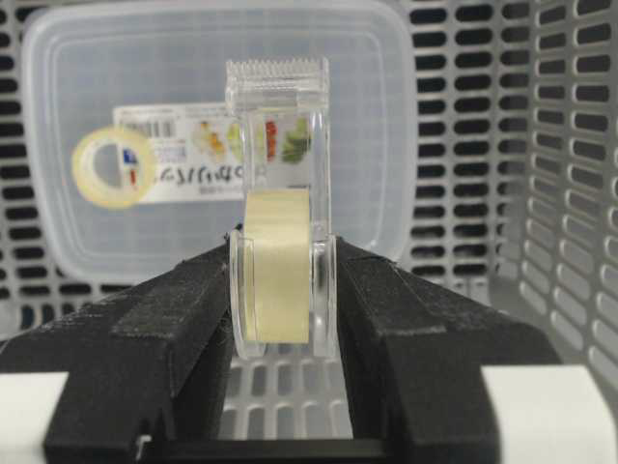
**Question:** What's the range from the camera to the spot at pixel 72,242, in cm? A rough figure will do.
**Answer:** 34 centimetres

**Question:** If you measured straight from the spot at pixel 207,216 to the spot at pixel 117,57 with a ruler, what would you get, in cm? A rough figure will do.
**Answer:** 10 centimetres

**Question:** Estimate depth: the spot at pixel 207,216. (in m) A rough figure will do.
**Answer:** 0.34 metres

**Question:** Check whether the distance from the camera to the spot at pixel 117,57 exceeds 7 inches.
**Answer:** yep

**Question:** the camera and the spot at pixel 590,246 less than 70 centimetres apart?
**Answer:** yep

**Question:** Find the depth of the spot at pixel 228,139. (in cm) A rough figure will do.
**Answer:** 33 centimetres

